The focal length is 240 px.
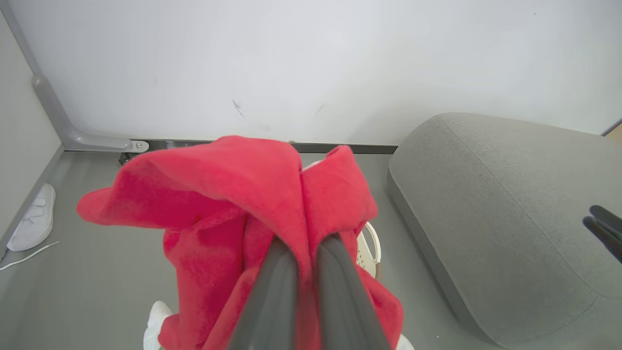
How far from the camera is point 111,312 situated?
445 mm

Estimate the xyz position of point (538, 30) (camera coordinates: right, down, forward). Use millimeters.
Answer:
(740, -449, 717)

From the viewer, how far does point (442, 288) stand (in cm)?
60.5

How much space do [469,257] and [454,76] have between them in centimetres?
61.0

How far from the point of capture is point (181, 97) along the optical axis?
0.642 meters

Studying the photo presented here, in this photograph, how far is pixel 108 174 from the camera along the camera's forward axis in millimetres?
650

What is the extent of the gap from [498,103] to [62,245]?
1477mm

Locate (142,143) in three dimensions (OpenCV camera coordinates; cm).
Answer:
(-47.5, -7.3, 66.6)

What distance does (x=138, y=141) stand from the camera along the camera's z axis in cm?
66.8

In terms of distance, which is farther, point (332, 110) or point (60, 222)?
point (332, 110)

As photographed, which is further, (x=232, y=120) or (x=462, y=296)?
(x=232, y=120)

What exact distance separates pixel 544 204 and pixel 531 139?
235 mm

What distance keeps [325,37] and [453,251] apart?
609 mm

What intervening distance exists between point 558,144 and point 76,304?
1156mm

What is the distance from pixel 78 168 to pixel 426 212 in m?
0.958

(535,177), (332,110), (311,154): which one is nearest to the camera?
(535,177)

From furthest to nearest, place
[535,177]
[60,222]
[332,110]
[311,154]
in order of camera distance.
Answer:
[311,154] → [332,110] → [60,222] → [535,177]

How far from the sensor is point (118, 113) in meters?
0.627

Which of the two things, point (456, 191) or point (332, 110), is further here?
point (332, 110)

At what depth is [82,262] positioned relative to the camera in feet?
1.609

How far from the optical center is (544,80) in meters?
0.914

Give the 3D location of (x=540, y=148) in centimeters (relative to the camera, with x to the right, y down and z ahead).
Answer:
(55.6, -5.0, 54.9)

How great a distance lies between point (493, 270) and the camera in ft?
1.493
